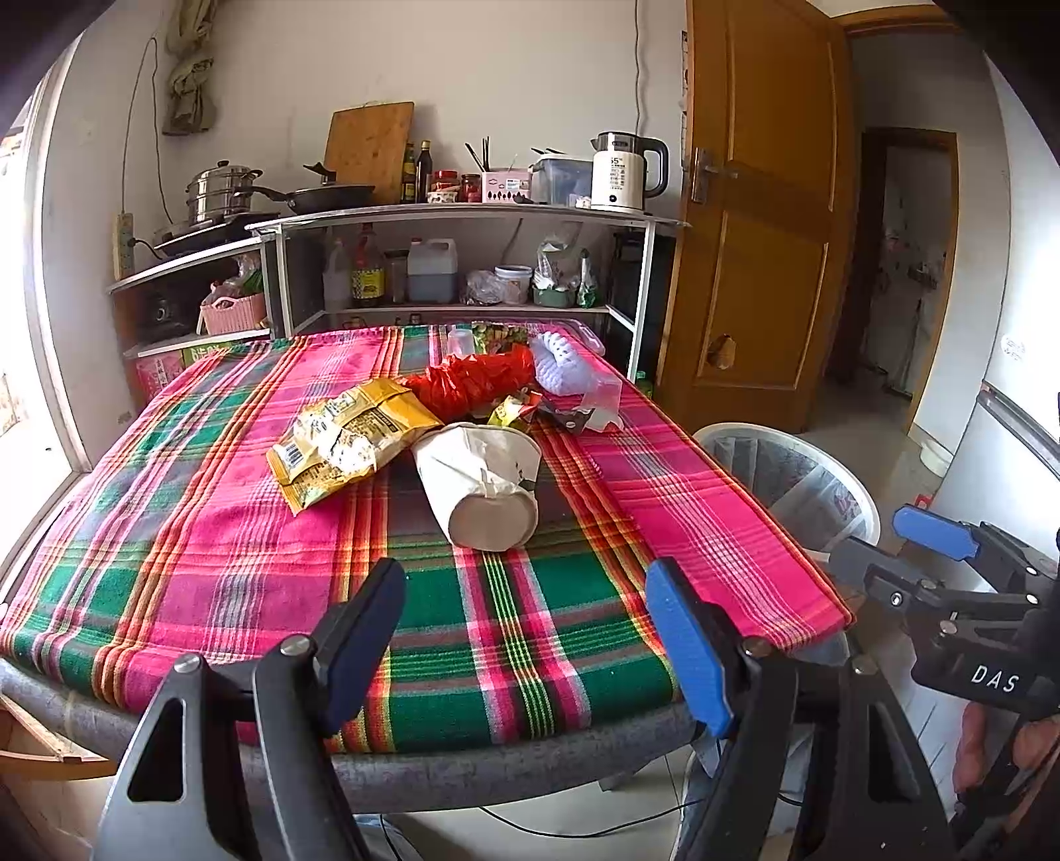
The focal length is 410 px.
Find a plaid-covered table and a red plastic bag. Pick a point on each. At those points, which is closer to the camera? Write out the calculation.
Plaid-covered table: pixel (199, 504), depth: about 22.3 cm
Red plastic bag: pixel (474, 381), depth: about 32.0 cm
Comparison: 22.3 < 32.0
Closer to the camera: plaid-covered table
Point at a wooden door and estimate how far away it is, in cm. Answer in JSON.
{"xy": [762, 212], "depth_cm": 96.7}
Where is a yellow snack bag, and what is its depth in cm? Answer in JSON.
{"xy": [348, 441], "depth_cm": 25.6}
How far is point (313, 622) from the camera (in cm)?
16.5
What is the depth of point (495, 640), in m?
0.169
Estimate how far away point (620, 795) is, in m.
0.455
